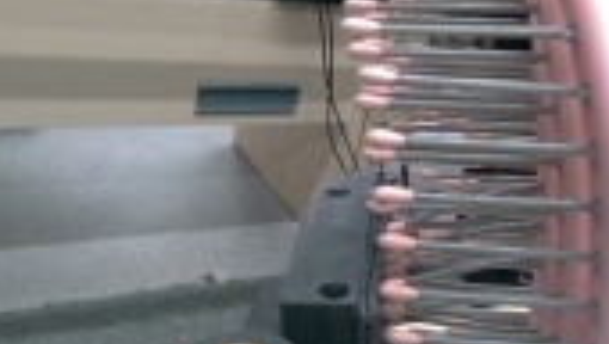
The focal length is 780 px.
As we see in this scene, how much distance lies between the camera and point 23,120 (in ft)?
4.642

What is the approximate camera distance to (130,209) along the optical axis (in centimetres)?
186.4

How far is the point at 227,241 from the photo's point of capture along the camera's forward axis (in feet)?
5.928

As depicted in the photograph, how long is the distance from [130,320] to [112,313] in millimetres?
39

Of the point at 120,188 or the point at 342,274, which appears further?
the point at 120,188

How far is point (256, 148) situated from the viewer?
214.0 centimetres

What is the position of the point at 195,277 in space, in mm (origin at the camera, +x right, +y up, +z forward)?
(-222, -222, 1667)

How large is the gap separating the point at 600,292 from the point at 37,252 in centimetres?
168.5

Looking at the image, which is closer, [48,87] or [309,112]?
[48,87]

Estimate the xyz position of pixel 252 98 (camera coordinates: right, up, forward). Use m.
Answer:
(-0.098, 0.146, 1.586)

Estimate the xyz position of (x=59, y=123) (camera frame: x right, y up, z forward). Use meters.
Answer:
(-0.425, 0.084, 1.443)

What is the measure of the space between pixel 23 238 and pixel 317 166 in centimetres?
63.5

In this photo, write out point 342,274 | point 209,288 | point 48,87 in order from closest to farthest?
point 342,274, point 48,87, point 209,288

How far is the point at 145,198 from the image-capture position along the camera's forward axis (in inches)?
75.48

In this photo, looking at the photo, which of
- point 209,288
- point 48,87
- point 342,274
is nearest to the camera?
point 342,274

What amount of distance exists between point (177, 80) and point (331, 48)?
31.2cm

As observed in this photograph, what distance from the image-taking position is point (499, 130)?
0.089 m

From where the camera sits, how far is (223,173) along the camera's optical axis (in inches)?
82.55

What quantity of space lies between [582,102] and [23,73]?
1.397m

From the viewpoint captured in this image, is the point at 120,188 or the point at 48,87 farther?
the point at 120,188

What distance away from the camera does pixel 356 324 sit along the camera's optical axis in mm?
82

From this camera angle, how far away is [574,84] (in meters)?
0.079

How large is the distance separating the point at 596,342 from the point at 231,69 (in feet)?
4.866
